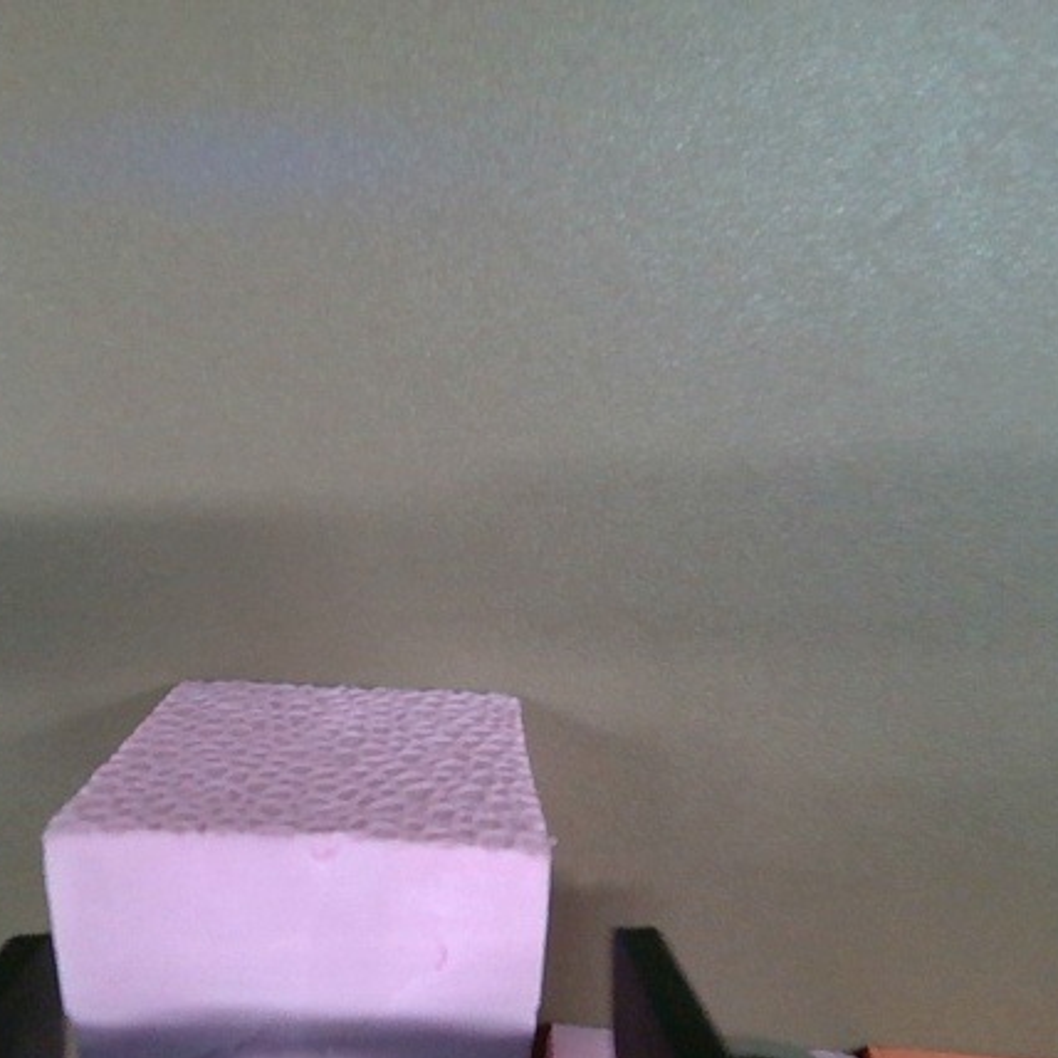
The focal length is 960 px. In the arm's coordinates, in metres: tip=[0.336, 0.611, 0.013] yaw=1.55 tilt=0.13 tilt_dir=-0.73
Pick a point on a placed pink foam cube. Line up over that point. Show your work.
Placed pink foam cube: at (312, 952)
Going straight down, the gripper lands at: (340, 945)
Error right in the picture: about 0.003 m
Error up in the picture: about 0.028 m
Picture right, in the arm's axes = (cos(yaw), sin(yaw)) = (cos(1.55), sin(1.55)) = (0.021, 1.000)
Picture up, in the arm's axes = (-sin(yaw), cos(yaw)) = (-1.000, 0.021)
Move = error right * picture right + error up * picture up = 0.003 * (0.021, 1.000) + 0.028 * (-1.000, 0.021) = (-0.028, 0.004) m
New position = tip + move = (0.336, 0.611) + (-0.028, 0.004) = (0.308, 0.615) m
Distance to move = sqrt((-0.028)^2 + 0.004^2) = 0.028 m
Lined up to begin with (within 0.02 m)? 0.028 >= 0.02, so no
